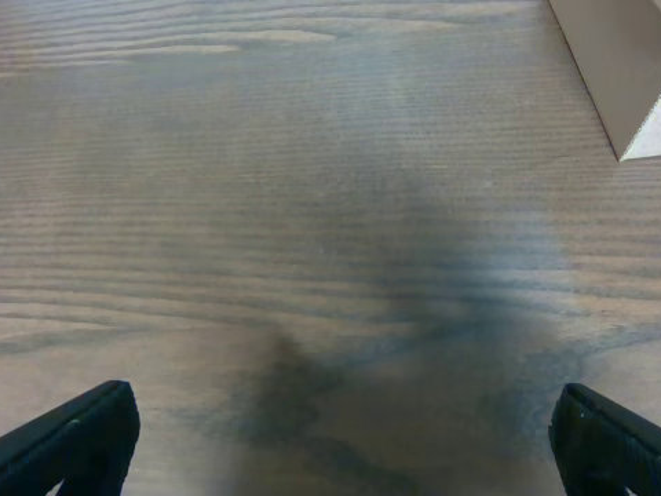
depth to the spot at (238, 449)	6.7 inches
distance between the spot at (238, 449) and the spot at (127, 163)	6.6 inches
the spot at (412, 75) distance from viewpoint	9.7 inches
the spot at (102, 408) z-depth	3.4 inches
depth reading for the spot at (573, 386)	3.6 inches
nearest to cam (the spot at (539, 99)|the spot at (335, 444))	The spot at (335, 444)
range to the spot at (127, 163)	9.8 inches
